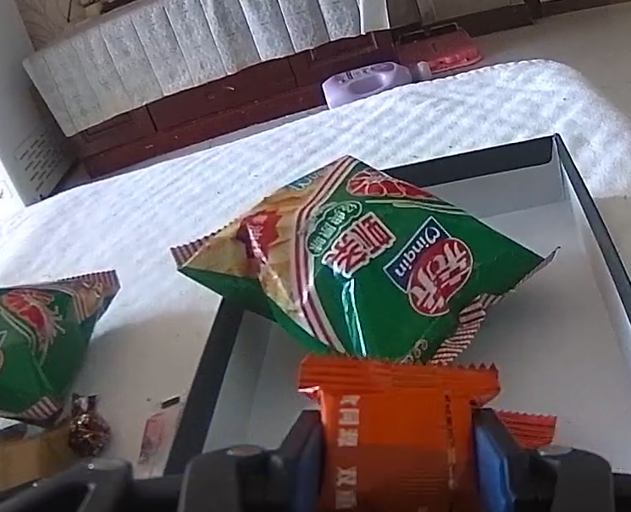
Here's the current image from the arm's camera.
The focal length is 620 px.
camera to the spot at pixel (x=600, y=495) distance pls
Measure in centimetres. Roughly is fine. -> Close to 7 cm.
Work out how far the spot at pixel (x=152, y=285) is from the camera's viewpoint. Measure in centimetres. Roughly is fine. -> 41 cm from the camera.
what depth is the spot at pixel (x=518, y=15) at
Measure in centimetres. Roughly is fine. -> I'd say 213 cm.
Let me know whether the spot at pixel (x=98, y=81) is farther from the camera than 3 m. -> nope
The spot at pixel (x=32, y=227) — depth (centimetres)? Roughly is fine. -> Close to 60 cm.
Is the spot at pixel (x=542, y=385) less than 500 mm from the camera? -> yep
